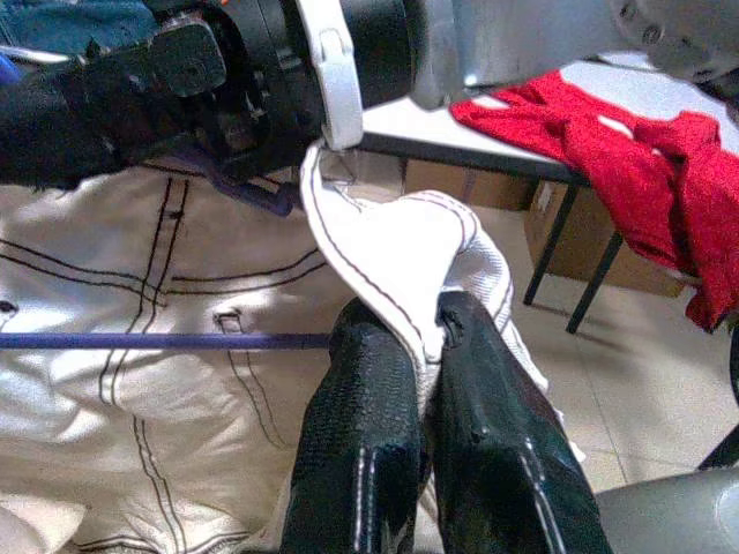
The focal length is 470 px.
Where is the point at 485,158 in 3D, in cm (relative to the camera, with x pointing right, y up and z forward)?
(11.8, 12.7, 49.4)

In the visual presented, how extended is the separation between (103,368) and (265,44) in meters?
0.161

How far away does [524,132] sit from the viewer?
0.506 m

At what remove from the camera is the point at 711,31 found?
0.480 feet

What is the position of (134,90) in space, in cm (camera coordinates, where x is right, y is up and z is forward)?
(-7.4, 5.8, 14.2)

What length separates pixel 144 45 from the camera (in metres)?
0.137

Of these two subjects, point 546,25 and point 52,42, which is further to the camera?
point 52,42

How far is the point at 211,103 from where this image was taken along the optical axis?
0.493 ft

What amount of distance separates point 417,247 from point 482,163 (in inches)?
17.12

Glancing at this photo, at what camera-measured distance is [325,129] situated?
0.511 ft

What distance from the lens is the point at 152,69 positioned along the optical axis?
139 millimetres

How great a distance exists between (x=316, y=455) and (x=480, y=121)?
1.661ft

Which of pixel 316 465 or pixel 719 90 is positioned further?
pixel 719 90

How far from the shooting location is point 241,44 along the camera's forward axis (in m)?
0.143

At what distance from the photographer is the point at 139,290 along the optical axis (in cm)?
20.9

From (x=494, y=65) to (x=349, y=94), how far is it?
0.052 meters

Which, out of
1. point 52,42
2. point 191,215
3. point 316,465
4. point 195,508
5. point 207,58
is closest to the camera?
point 316,465
